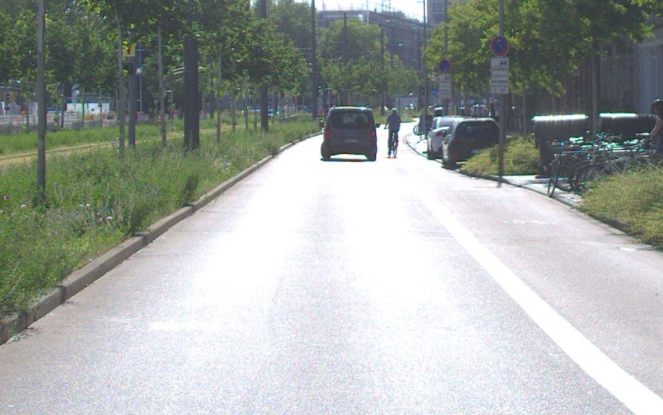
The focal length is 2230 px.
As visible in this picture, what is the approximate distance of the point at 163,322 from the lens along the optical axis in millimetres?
16498

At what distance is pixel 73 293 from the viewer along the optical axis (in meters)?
17.5

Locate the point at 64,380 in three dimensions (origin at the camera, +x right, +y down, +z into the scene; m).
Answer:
(-1.54, 0.98, 12.86)

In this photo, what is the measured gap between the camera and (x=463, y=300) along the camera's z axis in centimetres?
1901

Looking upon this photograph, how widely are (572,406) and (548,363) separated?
2.12 metres

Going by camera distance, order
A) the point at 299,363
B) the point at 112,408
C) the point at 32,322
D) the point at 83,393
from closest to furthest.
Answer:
1. the point at 112,408
2. the point at 83,393
3. the point at 299,363
4. the point at 32,322

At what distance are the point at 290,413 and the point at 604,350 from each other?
4.16 metres

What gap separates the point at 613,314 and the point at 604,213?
17581 mm

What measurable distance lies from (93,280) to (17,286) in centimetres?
366

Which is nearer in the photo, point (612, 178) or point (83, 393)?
point (83, 393)

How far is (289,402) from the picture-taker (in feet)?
39.6

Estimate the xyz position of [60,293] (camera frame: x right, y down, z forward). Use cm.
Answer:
(-193, 60, 1591)

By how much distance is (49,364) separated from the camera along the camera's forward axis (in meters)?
13.6

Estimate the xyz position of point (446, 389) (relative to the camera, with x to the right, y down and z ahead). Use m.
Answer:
(0.66, 1.04, 12.80)

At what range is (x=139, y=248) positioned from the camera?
23258 mm

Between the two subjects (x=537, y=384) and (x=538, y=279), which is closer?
(x=537, y=384)

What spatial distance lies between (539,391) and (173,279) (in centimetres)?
823

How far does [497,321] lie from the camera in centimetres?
1704

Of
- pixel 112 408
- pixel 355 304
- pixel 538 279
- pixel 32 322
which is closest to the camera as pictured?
pixel 112 408

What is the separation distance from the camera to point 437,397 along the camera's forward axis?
1225cm

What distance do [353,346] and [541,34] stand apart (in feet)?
167

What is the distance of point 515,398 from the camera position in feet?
40.9

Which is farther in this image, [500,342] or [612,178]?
[612,178]
